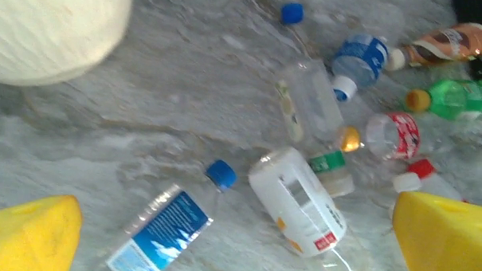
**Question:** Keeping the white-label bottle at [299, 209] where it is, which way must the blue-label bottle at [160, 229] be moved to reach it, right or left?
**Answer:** Right

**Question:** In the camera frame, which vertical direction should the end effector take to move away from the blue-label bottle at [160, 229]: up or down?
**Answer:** Up

